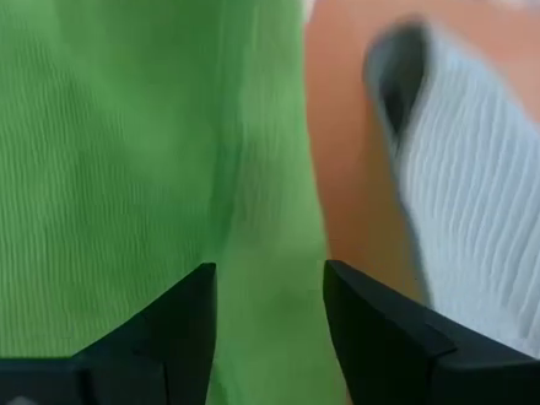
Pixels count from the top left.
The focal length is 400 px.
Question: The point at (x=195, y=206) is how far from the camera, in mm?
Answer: Roughly 178 millimeters.

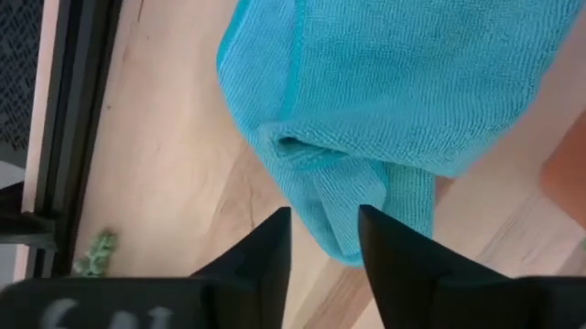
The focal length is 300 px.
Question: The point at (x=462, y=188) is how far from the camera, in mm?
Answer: Roughly 185 millimeters.

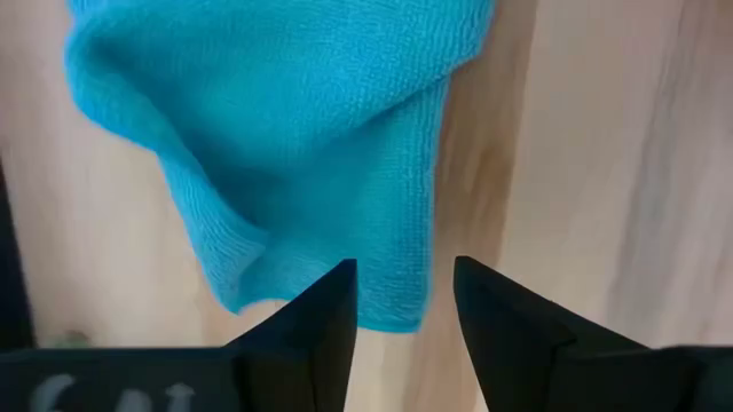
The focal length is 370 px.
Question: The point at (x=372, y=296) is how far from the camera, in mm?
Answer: Roughly 150 millimeters.

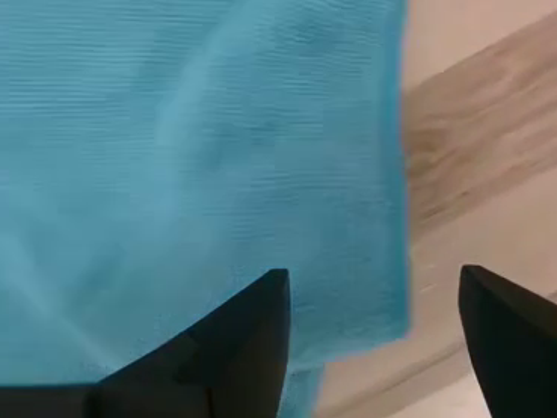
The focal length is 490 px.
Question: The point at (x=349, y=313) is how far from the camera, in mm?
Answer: Roughly 169 millimeters.

